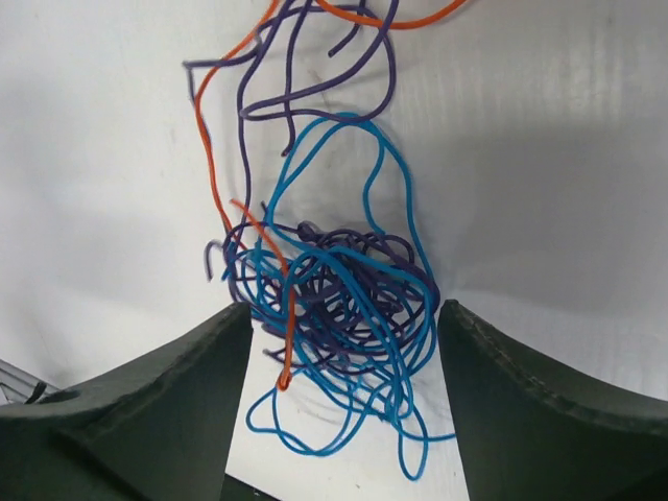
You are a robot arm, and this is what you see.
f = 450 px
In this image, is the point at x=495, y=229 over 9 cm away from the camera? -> Yep.
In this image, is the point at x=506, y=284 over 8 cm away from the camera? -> Yep.
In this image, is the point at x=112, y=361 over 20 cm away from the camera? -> Yep.
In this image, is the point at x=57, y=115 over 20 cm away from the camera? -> Yep.
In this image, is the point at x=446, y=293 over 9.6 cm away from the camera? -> Yep.
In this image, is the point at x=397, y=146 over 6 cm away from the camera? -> Yep.
